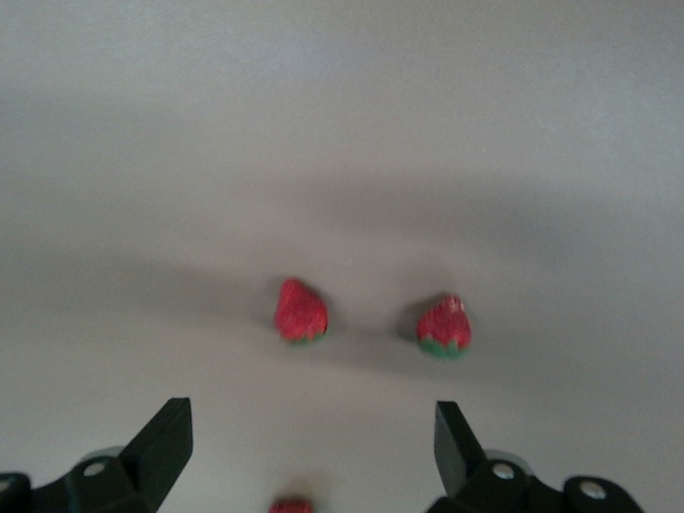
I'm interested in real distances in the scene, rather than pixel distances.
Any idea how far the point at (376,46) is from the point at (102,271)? 0.202 metres
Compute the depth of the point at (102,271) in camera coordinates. 0.247 metres
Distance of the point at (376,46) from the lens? 0.206 metres
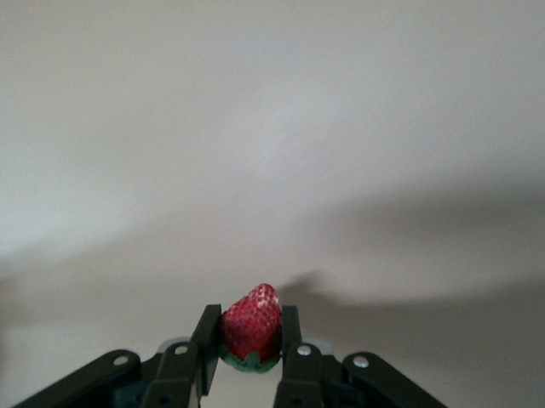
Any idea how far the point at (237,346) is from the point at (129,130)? 0.157 metres
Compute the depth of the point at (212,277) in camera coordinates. 0.206 metres
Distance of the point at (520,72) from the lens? 0.143 metres
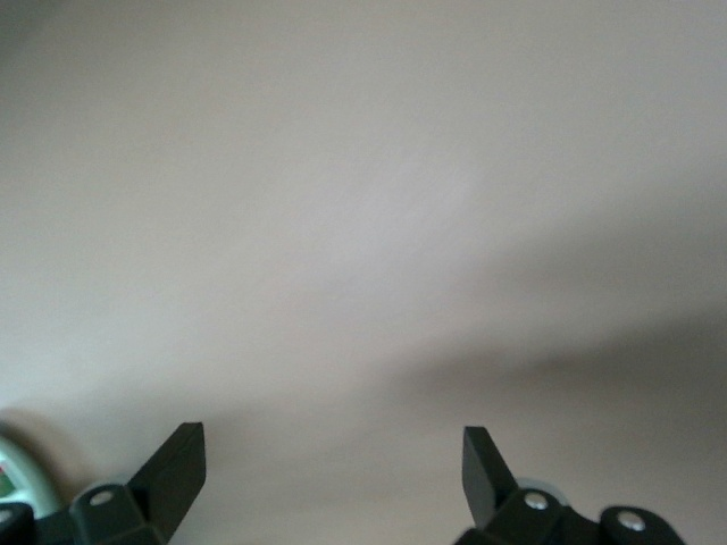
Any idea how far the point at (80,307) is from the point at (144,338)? 0.071 metres
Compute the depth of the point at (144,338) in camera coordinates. 0.336 metres
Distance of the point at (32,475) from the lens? 0.361 metres
